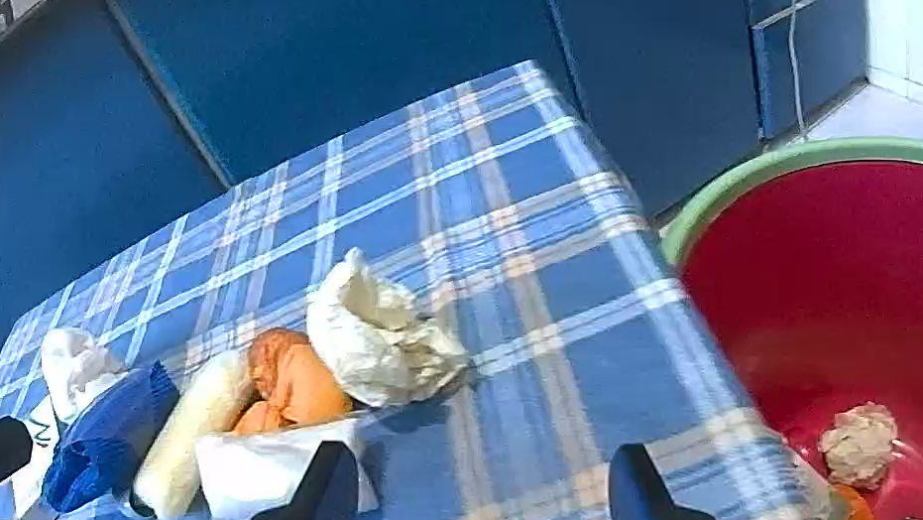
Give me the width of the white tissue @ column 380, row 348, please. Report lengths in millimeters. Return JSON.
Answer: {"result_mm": 41}
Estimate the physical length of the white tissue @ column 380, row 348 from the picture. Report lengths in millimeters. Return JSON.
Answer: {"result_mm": 58}
